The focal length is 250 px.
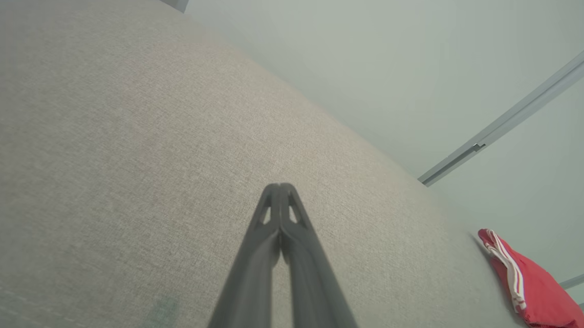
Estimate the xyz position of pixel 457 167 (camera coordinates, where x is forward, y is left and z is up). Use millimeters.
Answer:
(886, -570, -12)

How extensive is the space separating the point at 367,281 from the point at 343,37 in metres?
0.617

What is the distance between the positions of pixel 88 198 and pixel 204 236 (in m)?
0.079

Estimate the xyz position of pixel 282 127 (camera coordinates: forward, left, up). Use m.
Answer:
(0.334, 0.012, 0.048)

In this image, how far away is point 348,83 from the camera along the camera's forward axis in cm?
74.3

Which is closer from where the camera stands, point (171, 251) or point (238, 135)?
point (171, 251)

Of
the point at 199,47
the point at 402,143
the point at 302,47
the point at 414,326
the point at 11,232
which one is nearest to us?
the point at 11,232

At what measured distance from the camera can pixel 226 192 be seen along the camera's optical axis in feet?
0.703

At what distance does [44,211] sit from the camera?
0.138 m

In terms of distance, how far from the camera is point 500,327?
13.85 inches

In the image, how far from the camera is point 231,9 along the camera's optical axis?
2.138ft

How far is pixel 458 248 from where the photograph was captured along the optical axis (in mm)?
422

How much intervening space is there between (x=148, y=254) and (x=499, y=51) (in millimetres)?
877

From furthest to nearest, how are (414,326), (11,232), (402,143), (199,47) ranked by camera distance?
(402,143) > (199,47) > (414,326) > (11,232)

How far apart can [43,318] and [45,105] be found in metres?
0.141

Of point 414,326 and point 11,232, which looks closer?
point 11,232

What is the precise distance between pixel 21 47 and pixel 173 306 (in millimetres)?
240

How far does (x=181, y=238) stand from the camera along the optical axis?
0.174 meters

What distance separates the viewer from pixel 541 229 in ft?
3.211

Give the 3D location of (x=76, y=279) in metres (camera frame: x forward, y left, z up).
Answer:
(0.133, 0.119, -0.064)

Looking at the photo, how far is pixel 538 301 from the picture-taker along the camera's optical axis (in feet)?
1.323

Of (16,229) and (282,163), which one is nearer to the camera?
(16,229)

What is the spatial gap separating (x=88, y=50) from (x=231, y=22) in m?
0.528
